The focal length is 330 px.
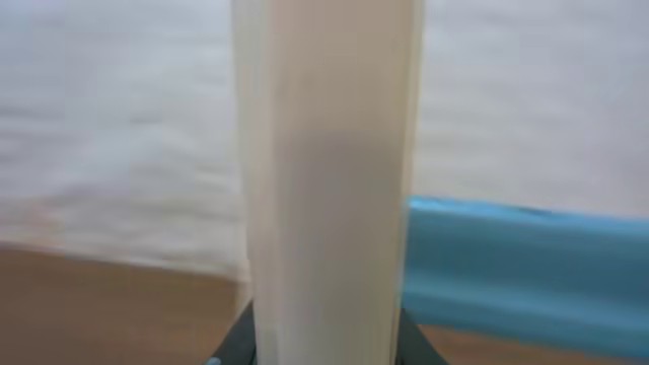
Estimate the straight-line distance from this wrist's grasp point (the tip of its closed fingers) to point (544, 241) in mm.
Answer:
124

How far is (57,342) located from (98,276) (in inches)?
5.06

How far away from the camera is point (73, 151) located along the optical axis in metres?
0.493

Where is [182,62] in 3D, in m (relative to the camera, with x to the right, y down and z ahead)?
(-0.183, -0.160, 0.431)

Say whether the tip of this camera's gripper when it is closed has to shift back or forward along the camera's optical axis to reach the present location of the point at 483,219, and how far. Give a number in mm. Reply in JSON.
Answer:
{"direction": "forward", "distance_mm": 66}

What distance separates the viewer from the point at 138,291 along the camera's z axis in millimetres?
494

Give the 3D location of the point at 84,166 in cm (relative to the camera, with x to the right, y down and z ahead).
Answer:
(-35.9, -2.8, 49.9)

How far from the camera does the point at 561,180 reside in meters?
0.426

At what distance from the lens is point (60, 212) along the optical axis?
1.744 ft

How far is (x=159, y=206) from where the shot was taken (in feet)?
1.653

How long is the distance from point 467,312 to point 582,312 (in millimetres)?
53

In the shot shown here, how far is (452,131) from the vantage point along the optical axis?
42.2cm

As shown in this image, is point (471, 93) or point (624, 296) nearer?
point (624, 296)

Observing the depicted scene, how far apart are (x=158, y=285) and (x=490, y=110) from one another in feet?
1.744

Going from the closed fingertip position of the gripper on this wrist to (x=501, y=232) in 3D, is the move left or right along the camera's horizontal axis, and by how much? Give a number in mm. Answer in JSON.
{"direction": "right", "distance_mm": 89}

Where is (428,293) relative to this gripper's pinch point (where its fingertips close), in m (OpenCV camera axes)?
(0.055, 0.026, 0.074)

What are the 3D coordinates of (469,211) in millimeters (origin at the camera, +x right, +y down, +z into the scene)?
(74, 13, 167)

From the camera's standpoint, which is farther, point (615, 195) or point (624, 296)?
point (615, 195)

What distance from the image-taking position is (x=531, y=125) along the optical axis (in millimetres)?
409

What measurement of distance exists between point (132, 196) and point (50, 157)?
0.138 metres

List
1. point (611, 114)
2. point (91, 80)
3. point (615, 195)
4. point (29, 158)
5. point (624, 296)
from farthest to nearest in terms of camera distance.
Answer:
1. point (29, 158)
2. point (91, 80)
3. point (615, 195)
4. point (611, 114)
5. point (624, 296)

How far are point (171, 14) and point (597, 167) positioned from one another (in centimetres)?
57.0

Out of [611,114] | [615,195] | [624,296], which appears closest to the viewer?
[624,296]

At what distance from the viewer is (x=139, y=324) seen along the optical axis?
43.6cm

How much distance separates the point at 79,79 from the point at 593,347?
598 mm

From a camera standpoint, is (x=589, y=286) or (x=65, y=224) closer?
(x=589, y=286)

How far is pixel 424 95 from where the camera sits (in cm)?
41.2
